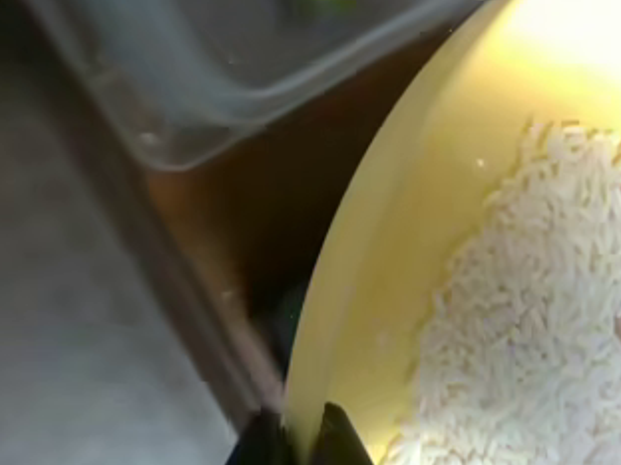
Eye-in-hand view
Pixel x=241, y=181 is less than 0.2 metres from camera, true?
No
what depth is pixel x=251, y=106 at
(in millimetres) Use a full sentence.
Pixel x=251, y=106 appears at a camera distance of 267 millimetres.
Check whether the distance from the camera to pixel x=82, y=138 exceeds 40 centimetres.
No
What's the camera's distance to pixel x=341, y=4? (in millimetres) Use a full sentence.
The distance between the lens and pixel x=341, y=4 is 281 millimetres.
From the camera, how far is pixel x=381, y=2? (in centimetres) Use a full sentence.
In camera coordinates, pixel x=381, y=2 has a depth of 28.8 centimetres.
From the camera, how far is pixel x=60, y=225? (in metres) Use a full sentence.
Along the camera's viewing axis, pixel x=60, y=225 is 0.241 metres out.
